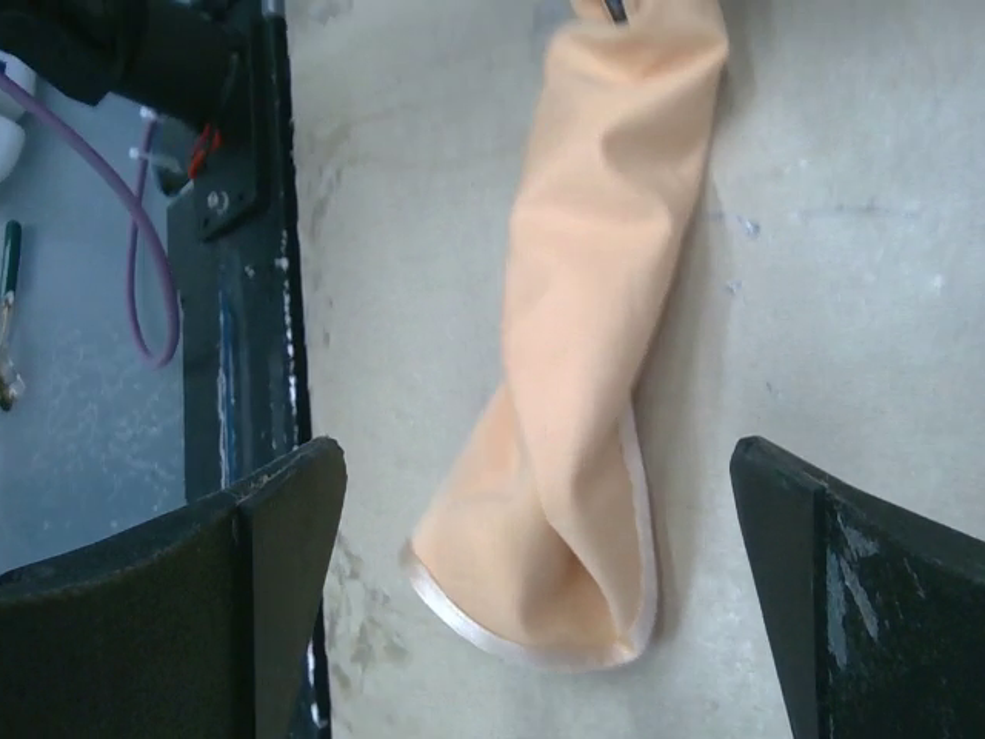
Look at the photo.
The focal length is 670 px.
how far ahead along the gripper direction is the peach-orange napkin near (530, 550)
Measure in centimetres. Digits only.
0.7
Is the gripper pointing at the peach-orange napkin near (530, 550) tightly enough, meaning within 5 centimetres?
no
